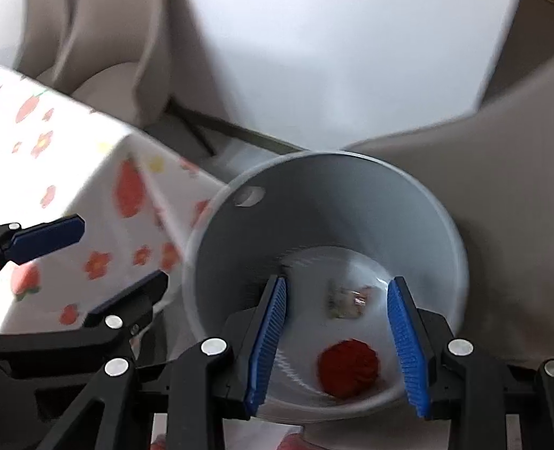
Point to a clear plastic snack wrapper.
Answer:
(349, 301)

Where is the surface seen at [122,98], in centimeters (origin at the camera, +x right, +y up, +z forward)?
(-47.5, 36.1, 85.4)

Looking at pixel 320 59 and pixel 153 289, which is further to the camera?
pixel 320 59

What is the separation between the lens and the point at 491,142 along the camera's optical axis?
0.338 metres

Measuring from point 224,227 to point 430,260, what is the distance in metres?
0.197

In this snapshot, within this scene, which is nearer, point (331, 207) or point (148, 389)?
point (148, 389)

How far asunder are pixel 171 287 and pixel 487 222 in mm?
498

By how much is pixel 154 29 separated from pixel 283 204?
712 millimetres

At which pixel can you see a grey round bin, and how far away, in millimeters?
(325,202), 371 millimeters

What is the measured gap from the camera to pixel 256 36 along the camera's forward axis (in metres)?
0.799

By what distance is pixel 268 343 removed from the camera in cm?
9.6

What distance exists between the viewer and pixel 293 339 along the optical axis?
474mm

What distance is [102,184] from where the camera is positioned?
339 millimetres

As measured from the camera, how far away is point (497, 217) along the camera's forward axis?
1.100 feet

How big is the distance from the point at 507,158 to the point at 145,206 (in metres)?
0.465

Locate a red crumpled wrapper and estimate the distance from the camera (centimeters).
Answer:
[349,368], 40.4 centimeters

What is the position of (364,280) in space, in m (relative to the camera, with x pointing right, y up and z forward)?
(0.134, -0.087, 0.492)

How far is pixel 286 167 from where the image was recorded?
0.300m

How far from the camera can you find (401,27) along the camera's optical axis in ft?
1.846

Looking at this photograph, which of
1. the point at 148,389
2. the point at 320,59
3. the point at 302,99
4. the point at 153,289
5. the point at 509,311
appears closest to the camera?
the point at 148,389
